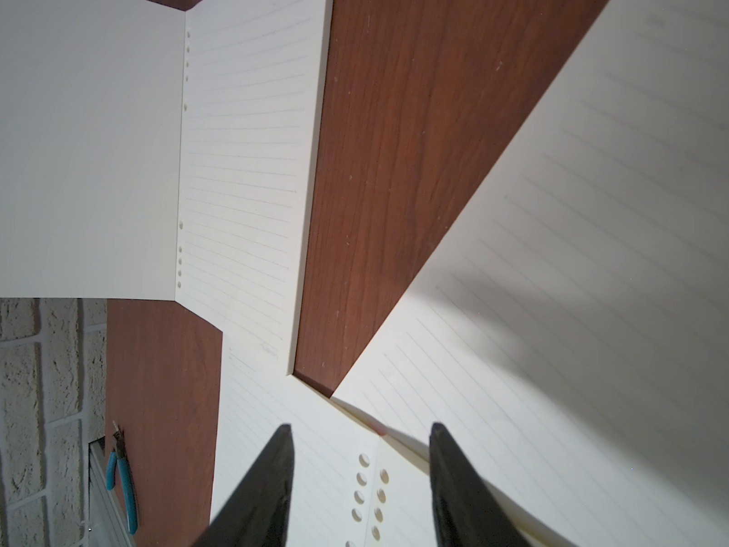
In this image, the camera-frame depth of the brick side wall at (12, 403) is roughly 0.445 metres.
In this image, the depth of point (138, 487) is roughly 0.387 metres.
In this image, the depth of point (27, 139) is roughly 0.207 metres.
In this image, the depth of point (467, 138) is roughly 0.110 metres.
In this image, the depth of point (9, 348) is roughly 0.426 metres.
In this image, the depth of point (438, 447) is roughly 0.084 metres.
